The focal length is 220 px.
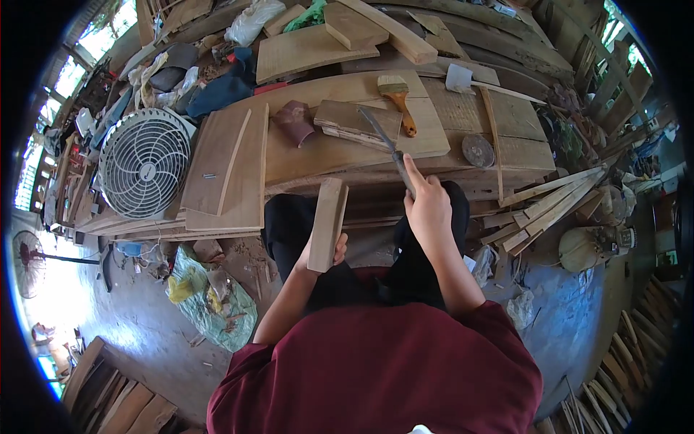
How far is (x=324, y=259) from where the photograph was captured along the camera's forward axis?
394mm

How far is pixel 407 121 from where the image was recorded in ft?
1.482

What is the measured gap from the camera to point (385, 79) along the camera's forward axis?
0.463 m

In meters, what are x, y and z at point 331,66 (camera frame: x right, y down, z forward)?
(-0.055, -0.445, 0.513)

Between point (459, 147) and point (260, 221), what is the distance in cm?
49.3

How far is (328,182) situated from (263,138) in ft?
0.609

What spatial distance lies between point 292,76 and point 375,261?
2.841ft

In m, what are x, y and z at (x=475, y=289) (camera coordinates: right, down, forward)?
(0.226, 0.119, 0.349)

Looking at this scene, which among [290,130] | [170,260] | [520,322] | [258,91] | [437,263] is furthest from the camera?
[170,260]

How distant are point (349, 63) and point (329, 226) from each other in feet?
1.413

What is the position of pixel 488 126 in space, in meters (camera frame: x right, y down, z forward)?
(0.389, -0.276, 0.500)

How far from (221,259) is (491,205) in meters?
1.408

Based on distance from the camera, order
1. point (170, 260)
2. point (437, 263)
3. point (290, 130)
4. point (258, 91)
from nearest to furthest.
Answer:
point (437, 263)
point (290, 130)
point (258, 91)
point (170, 260)

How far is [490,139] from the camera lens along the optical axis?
0.495m

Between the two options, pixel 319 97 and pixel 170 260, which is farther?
pixel 170 260

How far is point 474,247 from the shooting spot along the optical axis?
102.1 centimetres

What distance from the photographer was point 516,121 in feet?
1.668

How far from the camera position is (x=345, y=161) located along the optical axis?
0.465 metres

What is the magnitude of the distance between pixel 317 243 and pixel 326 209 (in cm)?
6.2

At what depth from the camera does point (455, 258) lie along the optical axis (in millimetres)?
336

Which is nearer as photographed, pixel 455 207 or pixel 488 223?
pixel 455 207

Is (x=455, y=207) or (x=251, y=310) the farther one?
(x=251, y=310)

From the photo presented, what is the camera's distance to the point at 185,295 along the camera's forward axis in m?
1.066
